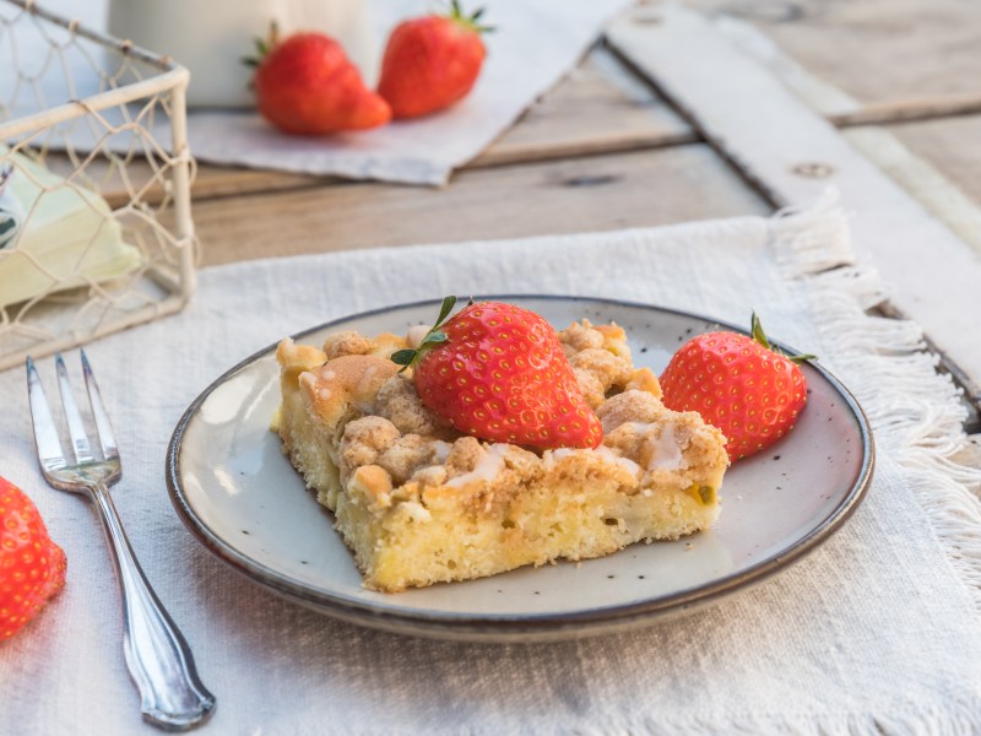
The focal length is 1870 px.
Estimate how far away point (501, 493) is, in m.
0.42
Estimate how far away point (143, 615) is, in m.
0.41
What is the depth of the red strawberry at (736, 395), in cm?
45.1
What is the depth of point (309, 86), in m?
0.65
